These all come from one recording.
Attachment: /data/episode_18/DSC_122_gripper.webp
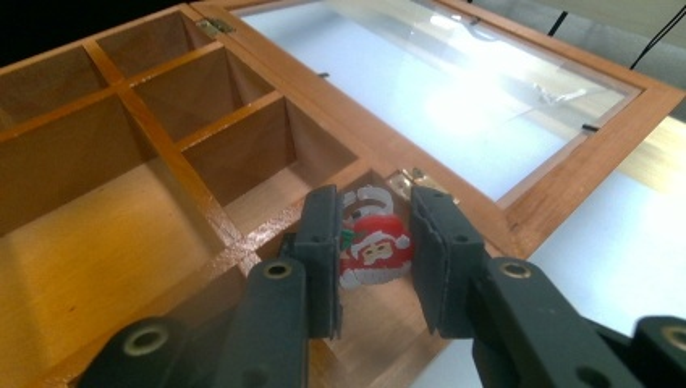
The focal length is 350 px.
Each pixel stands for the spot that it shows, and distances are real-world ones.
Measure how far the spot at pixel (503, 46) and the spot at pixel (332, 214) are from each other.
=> 23.0 centimeters.
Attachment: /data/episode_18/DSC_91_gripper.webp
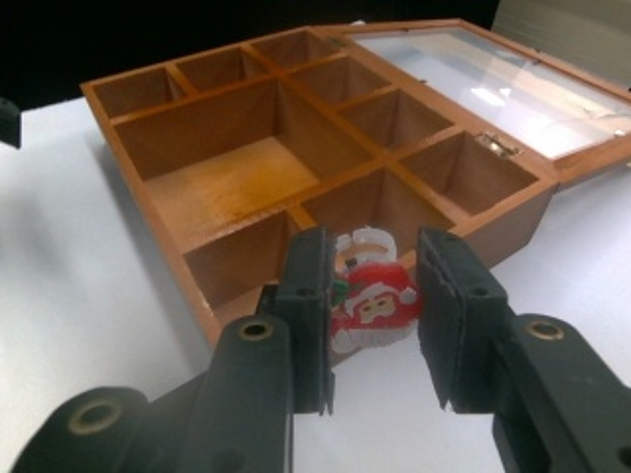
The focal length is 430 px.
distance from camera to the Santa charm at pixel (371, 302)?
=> 9.0 centimeters.
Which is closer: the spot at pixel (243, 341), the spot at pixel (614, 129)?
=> The spot at pixel (243, 341).
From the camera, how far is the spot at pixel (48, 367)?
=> 21.6 centimeters.
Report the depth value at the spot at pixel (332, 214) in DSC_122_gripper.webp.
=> 8.6 centimeters.
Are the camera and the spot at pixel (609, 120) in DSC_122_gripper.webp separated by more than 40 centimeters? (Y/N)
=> N.
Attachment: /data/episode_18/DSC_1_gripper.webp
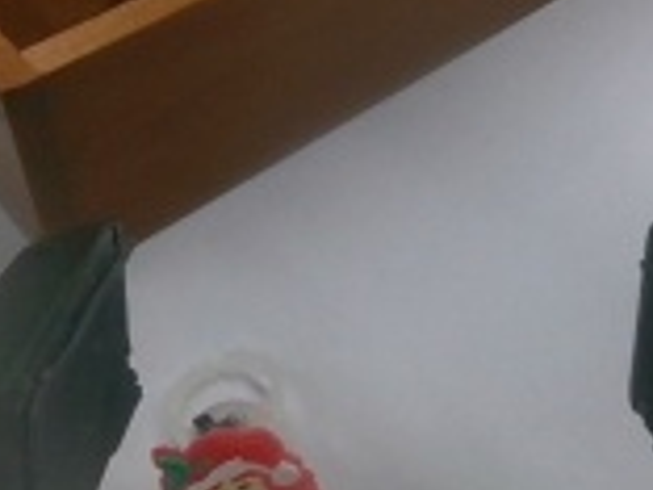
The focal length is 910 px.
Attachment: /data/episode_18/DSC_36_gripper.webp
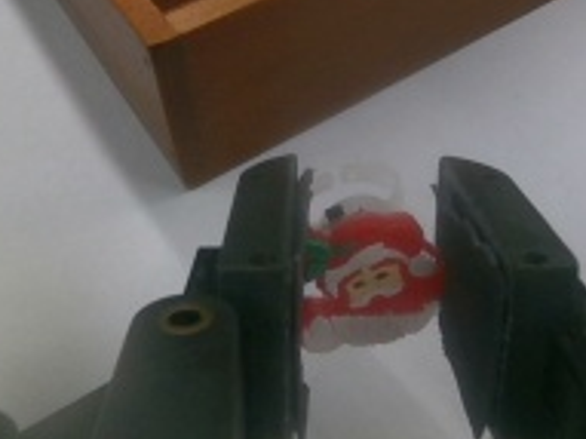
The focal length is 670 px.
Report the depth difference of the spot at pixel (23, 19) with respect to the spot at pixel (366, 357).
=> 6.1 centimeters.
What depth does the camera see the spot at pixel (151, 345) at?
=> 6.6 centimeters.
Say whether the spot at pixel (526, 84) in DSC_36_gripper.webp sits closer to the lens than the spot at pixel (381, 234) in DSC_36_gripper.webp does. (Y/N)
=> N.
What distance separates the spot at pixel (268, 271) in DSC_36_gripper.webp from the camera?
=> 7.3 centimeters.
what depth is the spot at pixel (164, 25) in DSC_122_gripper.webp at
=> 23.6 centimeters.
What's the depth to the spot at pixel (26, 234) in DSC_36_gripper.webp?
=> 16.5 centimeters.
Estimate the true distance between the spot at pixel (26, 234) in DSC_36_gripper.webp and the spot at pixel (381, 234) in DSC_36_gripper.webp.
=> 10.8 centimeters.
